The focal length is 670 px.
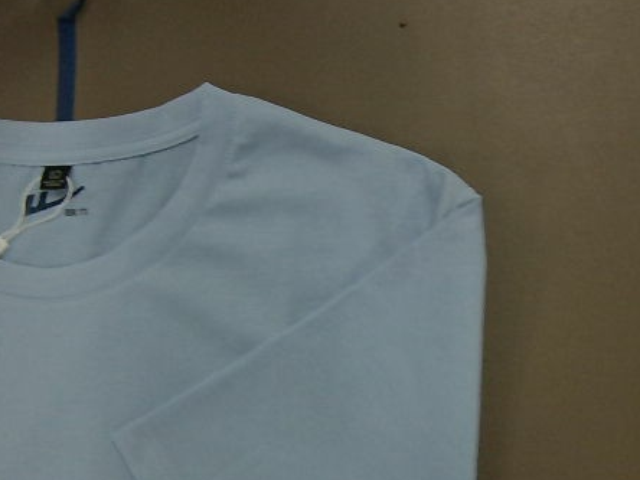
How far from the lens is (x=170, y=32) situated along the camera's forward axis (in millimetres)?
375

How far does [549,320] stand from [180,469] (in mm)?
198

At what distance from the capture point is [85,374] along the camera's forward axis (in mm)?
351

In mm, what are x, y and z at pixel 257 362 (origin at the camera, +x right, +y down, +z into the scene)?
(-31, 62, 336)

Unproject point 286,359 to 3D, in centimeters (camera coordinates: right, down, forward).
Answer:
(-1.7, 6.0, 33.4)

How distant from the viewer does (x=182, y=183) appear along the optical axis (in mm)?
360

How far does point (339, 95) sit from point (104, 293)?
6.35 inches

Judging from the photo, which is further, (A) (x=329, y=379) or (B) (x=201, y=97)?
(B) (x=201, y=97)

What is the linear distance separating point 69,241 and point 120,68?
3.87 inches

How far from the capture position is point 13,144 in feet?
1.240

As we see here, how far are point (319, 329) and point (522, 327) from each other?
0.101m

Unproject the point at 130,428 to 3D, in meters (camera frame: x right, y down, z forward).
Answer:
(-0.096, 0.096, 0.342)

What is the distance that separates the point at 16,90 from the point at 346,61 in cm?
18.4

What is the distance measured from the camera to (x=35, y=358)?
357 millimetres

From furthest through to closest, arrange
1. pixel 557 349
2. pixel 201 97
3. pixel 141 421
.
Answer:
pixel 201 97, pixel 141 421, pixel 557 349

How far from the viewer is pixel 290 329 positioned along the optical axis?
335mm

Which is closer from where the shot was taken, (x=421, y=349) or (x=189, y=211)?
(x=421, y=349)

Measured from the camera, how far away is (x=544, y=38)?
34.2 cm

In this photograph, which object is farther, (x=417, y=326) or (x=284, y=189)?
(x=284, y=189)

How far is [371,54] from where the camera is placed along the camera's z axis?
0.356m

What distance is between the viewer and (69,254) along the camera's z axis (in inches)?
14.33

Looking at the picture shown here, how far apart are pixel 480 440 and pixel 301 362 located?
0.096 m

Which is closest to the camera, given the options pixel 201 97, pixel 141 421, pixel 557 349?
pixel 557 349
